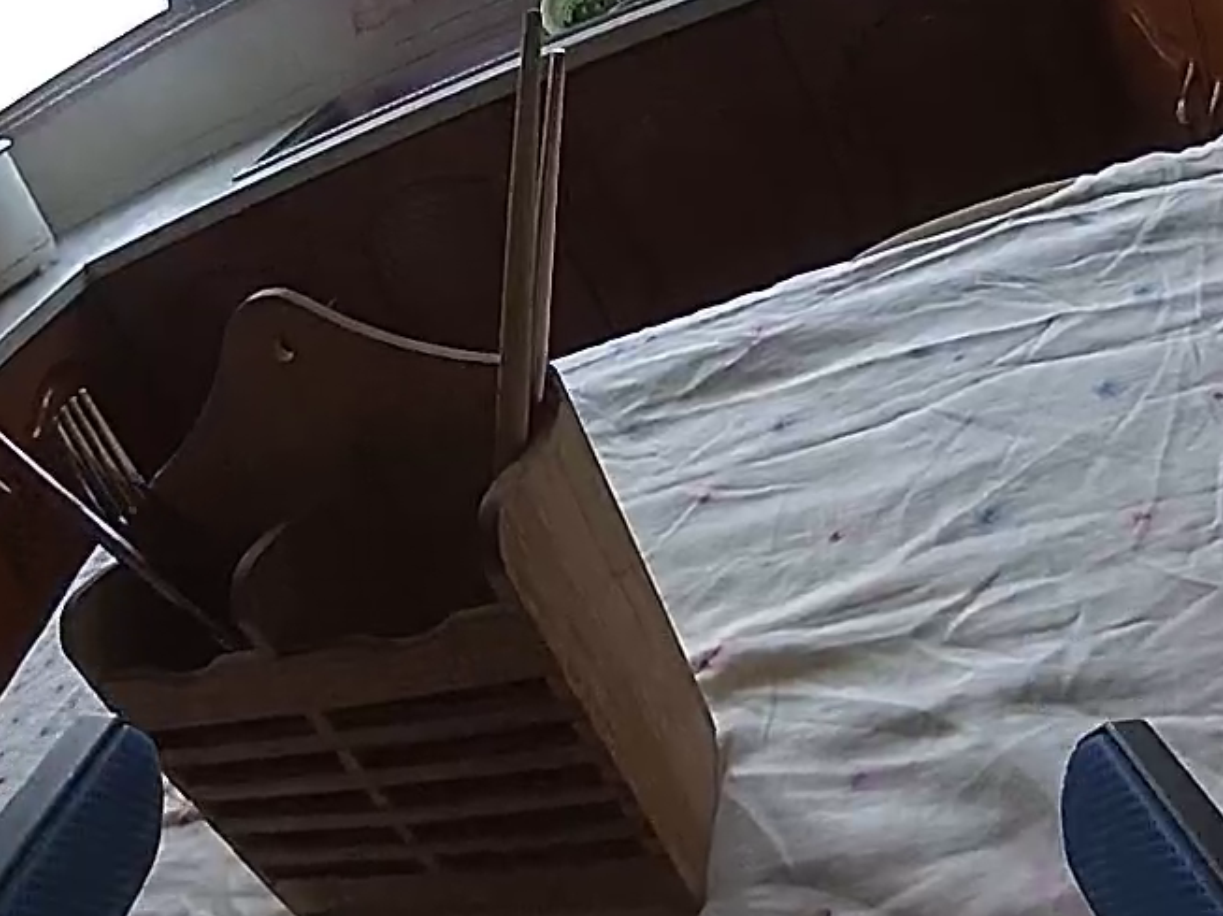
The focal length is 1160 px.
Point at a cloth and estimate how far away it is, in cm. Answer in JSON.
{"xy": [1208, 443], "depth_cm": 36.8}
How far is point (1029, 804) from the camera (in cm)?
28.2
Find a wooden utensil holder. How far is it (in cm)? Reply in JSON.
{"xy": [490, 731], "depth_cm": 27.6}
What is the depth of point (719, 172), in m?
1.443
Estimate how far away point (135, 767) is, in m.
0.107
